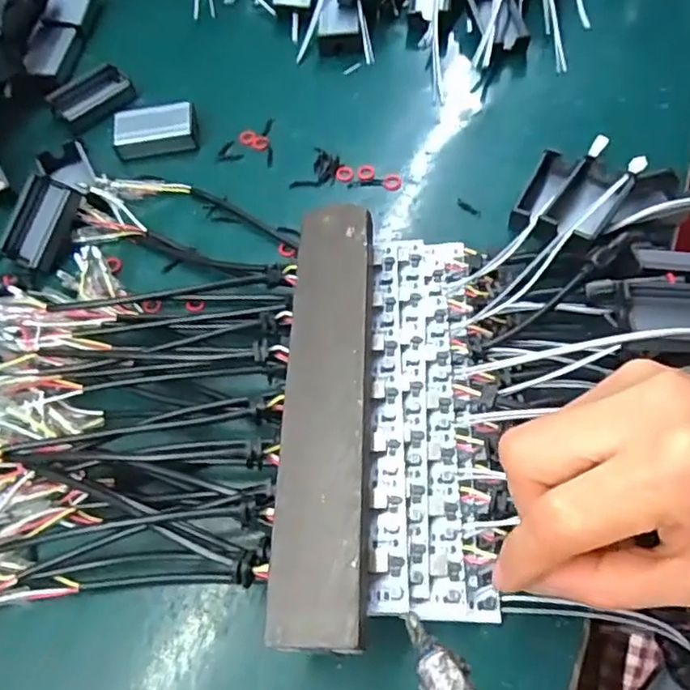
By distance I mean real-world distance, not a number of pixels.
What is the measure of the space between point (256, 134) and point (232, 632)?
11.50 inches

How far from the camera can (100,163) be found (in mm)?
410

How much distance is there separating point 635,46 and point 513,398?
278mm

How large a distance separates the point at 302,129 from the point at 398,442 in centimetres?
23.2

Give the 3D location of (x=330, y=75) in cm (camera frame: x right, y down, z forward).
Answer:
(-1.0, -18.1, 43.5)

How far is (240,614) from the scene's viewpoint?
0.273m

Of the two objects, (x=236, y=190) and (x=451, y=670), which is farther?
(x=236, y=190)

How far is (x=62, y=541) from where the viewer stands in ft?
0.937

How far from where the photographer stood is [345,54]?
438 millimetres

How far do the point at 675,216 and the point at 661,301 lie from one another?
0.258 feet

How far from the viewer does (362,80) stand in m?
0.428

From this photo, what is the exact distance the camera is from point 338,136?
40.4 centimetres

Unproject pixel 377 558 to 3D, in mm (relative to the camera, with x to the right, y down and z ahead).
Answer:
(13, 83, 252)

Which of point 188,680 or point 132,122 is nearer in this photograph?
point 188,680

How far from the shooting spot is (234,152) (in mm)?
407

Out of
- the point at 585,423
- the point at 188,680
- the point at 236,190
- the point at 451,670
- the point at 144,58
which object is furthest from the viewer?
the point at 144,58

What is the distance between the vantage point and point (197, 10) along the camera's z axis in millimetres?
461

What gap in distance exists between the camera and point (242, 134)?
414 mm

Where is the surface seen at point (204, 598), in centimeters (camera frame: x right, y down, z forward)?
(-6.0, 10.8, 27.7)

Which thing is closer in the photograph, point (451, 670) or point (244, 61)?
point (451, 670)

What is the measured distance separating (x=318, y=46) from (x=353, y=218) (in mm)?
189

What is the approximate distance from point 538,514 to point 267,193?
0.253m

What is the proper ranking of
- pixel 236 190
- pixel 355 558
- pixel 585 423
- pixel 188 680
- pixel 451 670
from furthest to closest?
pixel 236 190, pixel 188 680, pixel 355 558, pixel 585 423, pixel 451 670
